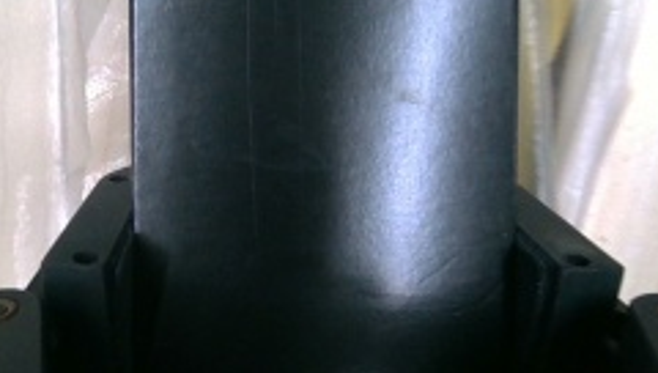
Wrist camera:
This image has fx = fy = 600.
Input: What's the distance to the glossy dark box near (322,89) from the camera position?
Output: 8.5 cm
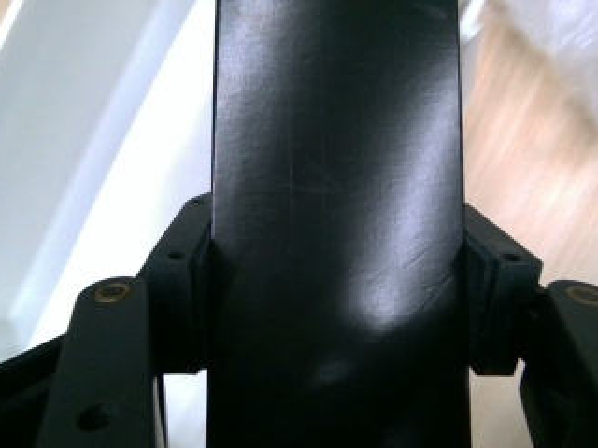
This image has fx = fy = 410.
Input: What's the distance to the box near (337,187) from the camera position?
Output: 8.7 cm
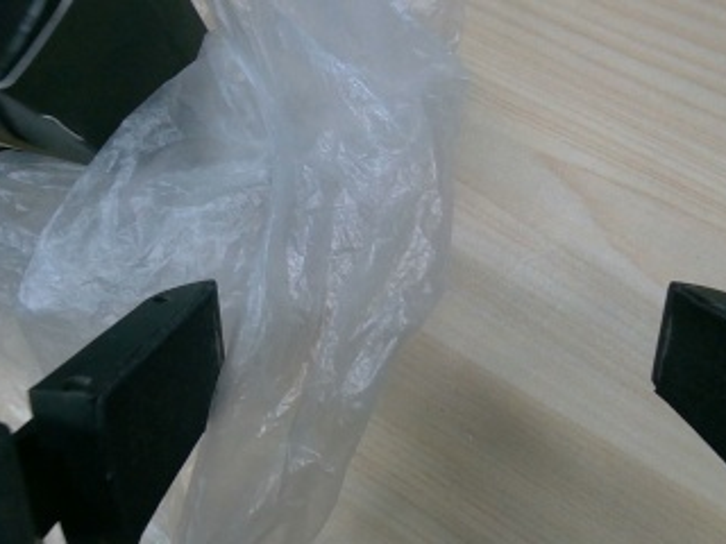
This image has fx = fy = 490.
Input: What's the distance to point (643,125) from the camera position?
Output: 15.5 cm
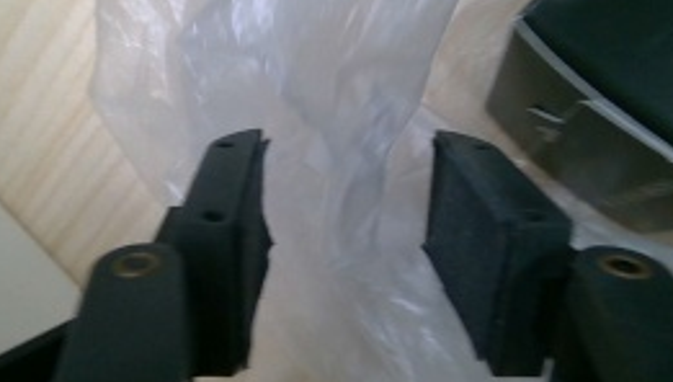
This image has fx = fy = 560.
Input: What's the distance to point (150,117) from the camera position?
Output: 15.7 cm
